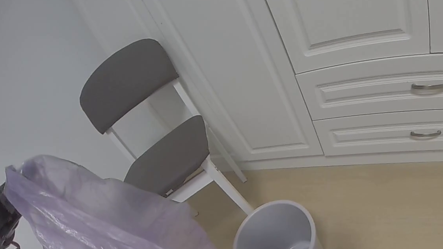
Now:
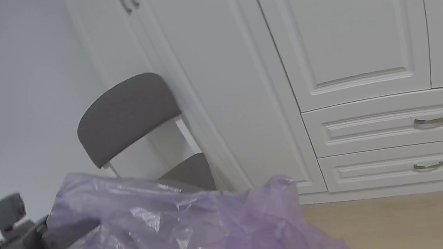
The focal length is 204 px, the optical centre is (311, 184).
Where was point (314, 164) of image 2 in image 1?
[309, 127]
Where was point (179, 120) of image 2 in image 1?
[177, 84]
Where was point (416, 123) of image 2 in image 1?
[413, 88]
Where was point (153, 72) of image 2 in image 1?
[151, 38]
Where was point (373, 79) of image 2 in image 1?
[368, 41]
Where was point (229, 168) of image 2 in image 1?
[227, 129]
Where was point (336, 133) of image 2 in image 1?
[331, 95]
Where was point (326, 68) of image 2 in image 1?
[320, 29]
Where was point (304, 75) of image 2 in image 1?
[297, 36]
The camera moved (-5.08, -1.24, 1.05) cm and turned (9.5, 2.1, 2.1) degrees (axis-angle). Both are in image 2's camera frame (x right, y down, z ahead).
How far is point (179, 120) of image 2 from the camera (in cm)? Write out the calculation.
Match in image 1: (177, 84)
Lens distortion: too large to triangulate
Depth by eye ≈ 64.9 cm
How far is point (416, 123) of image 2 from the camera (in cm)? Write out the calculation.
Match in image 1: (413, 88)
Lens distortion: too large to triangulate
Depth by eye ≈ 58.0 cm
